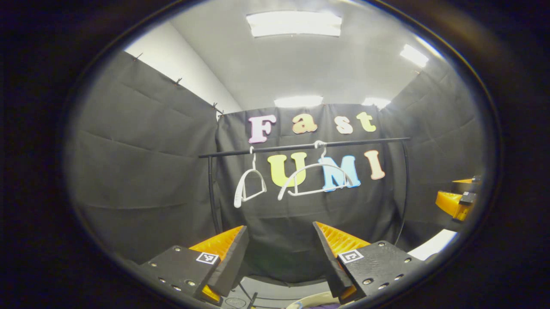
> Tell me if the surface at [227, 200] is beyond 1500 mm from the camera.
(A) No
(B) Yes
A
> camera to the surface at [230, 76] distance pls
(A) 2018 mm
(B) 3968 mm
A
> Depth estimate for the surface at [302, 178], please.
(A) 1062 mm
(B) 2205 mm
A
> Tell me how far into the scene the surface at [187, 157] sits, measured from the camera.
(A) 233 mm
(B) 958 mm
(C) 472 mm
B
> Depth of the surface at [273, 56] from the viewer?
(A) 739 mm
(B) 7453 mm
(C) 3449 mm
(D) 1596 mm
D
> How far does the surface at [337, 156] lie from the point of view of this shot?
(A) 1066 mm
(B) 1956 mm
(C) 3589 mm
A
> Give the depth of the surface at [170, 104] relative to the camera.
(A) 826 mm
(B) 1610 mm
A
